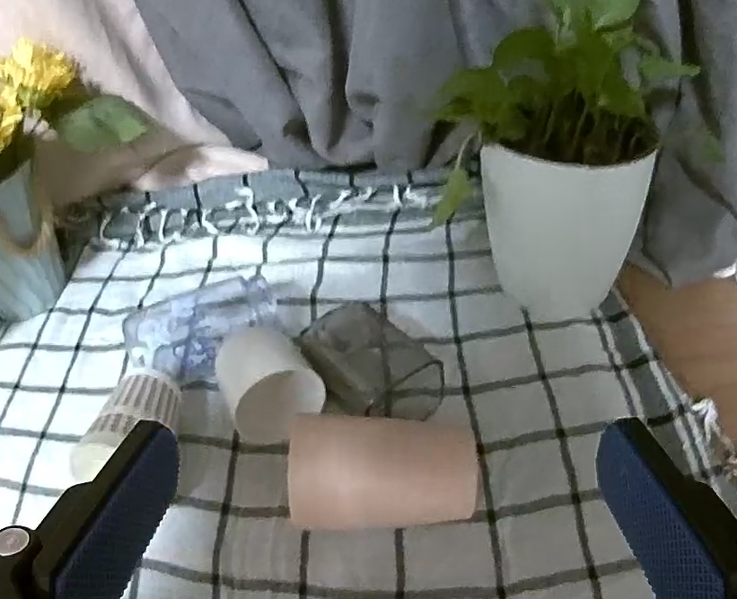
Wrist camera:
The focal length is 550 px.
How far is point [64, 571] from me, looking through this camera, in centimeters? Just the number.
6.7
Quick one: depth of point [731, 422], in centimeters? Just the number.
34.9
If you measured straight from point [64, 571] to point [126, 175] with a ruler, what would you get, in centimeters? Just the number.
62.3
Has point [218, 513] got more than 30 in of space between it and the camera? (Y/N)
N
